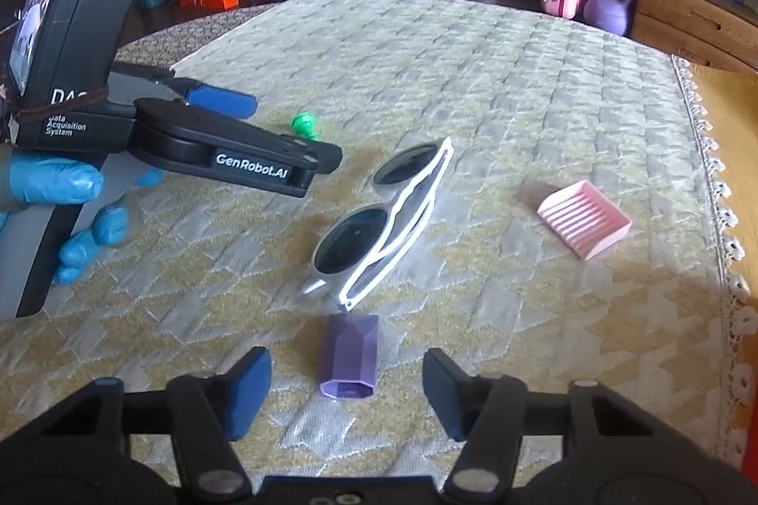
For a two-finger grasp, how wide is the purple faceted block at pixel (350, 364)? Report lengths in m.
0.022 m
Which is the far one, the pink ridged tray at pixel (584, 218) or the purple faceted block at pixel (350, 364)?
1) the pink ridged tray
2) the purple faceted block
1)
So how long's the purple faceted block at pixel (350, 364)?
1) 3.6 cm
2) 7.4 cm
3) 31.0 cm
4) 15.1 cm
1)
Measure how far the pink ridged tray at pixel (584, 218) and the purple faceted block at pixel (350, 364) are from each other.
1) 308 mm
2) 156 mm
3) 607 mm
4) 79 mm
2)
